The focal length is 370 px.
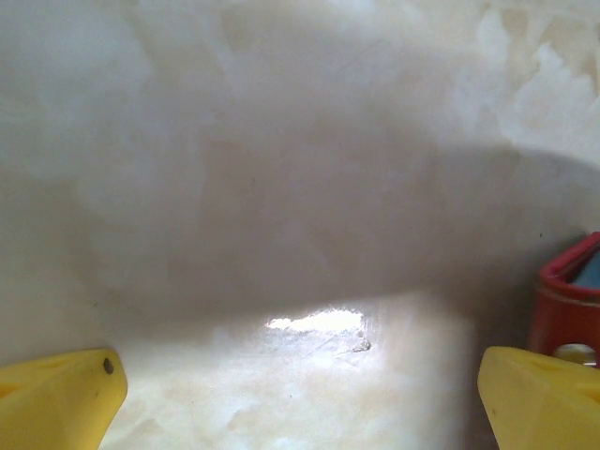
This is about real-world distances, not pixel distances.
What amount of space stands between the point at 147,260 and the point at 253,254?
0.084 ft

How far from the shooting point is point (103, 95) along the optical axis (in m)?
0.076

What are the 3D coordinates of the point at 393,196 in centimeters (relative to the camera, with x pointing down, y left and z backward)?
(-0.9, -2.8, -10.3)

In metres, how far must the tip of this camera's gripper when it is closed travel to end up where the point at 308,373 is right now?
0.019

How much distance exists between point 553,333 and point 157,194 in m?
0.108

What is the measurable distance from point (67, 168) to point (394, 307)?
94 millimetres

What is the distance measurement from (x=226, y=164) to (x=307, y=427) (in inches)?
3.33

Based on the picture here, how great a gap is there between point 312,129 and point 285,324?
5.3 cm

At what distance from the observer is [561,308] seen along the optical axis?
9.6 cm

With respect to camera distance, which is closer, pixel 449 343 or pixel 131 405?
pixel 131 405

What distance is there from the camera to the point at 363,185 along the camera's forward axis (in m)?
0.099

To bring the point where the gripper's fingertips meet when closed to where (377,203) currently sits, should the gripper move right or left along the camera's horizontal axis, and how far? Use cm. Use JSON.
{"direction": "right", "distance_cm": 2.2}

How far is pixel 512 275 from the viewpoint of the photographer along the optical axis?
125 mm

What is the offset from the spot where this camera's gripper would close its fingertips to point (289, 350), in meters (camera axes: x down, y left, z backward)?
(0.001, 0.002, -0.012)

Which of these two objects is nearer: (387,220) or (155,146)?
(155,146)

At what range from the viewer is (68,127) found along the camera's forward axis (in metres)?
0.076

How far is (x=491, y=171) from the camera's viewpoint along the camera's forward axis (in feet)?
0.365

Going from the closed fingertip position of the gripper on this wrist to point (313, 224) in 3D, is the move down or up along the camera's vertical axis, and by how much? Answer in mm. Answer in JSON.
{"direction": "up", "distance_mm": 35}

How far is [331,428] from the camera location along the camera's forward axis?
118 mm

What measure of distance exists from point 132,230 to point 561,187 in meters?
0.132

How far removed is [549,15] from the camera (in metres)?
0.104

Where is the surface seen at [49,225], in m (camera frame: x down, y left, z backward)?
(-0.001, 0.053, -0.079)

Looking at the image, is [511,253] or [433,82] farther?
[511,253]

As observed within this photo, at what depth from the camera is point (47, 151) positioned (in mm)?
75

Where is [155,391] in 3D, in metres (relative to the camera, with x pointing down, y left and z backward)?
(0.043, 0.036, -0.096)
